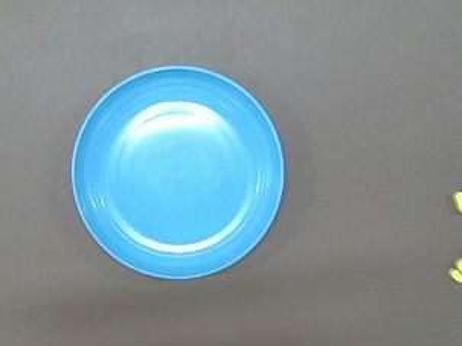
true width of the blue plate: 196 mm
the blue plate depth from viewpoint: 568 mm
